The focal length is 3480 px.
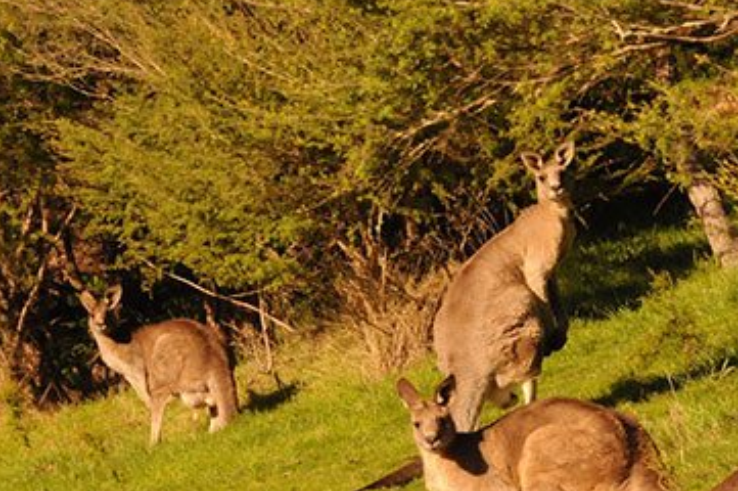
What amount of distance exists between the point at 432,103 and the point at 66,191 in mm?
16106

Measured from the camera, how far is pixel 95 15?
44600 millimetres

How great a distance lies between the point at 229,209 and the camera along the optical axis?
4030 centimetres

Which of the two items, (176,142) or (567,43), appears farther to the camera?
(176,142)

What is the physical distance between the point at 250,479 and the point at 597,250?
13.1 meters

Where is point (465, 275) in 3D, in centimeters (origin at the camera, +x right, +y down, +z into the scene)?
(92, 28, 3333)

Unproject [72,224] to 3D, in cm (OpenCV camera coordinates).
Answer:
(-433, -31, 5110)

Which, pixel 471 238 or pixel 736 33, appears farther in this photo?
pixel 471 238

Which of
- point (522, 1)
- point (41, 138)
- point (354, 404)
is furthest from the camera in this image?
point (41, 138)

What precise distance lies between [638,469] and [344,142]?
635 inches

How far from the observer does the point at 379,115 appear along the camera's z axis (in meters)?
33.0

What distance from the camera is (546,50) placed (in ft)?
106

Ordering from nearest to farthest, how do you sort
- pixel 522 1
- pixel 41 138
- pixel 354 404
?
1. pixel 522 1
2. pixel 354 404
3. pixel 41 138

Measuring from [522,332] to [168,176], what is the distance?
1044 centimetres

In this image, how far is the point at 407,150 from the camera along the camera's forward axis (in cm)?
3600

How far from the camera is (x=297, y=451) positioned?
35529 mm

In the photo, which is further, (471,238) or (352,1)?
(471,238)

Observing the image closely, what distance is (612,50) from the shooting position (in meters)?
30.9

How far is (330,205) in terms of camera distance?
41.7 metres

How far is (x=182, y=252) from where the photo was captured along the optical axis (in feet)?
138

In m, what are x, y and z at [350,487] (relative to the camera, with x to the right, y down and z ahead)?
(-0.17, 2.18, 31.30)

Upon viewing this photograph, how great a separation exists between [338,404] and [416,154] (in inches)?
157

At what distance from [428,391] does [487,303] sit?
198 inches
